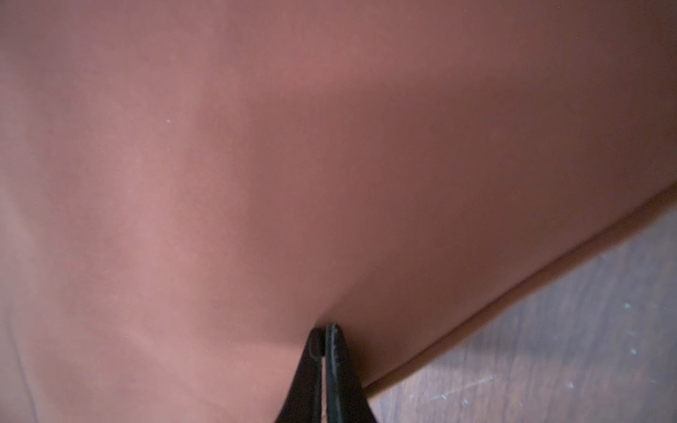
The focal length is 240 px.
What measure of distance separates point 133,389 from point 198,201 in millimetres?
108

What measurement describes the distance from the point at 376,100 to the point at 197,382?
0.137 meters

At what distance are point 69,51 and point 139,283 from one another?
0.079m

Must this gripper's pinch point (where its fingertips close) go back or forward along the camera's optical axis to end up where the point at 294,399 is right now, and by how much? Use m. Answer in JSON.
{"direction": "back", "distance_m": 0.033}

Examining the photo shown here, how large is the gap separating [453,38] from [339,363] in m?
0.091

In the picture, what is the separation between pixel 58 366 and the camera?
0.121 m

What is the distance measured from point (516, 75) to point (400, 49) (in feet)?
0.099

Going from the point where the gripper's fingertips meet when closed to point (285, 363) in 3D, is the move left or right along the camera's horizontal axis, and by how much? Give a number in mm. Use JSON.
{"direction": "left", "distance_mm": 19}

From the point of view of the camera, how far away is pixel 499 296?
0.253ft

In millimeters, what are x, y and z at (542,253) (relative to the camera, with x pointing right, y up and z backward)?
(64, -12, -71)

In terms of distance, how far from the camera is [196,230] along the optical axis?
0.087 m

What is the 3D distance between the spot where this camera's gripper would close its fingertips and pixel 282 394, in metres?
0.036

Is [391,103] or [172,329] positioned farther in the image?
[172,329]

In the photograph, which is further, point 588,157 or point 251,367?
point 251,367

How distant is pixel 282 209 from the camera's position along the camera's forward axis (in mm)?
80

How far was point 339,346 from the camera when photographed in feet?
0.268

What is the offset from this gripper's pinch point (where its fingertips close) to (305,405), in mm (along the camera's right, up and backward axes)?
(-7, 4, 35)

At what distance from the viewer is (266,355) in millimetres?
100

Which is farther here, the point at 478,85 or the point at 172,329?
the point at 172,329

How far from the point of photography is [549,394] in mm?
88

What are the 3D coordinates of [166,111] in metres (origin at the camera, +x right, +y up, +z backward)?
(-0.052, 0.029, -0.076)

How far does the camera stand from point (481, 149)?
0.066 m

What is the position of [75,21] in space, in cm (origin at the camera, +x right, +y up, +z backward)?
(-7.7, 5.3, -7.1)

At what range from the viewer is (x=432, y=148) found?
0.068 m

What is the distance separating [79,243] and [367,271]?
4.57 inches
